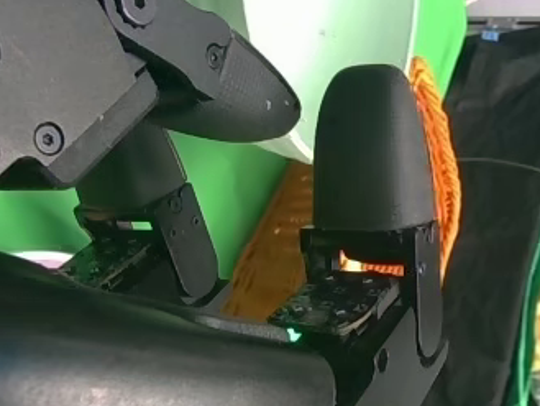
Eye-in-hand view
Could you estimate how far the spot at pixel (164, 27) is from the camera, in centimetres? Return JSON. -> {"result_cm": 12.0}
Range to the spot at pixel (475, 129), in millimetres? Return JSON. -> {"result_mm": 1141}
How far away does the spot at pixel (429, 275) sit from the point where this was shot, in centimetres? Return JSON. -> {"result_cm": 14.5}
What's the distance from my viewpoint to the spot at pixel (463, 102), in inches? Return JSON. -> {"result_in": 46.5}
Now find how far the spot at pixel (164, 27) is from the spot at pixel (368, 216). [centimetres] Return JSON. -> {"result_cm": 5.9}
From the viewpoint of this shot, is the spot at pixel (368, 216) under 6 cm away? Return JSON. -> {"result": false}
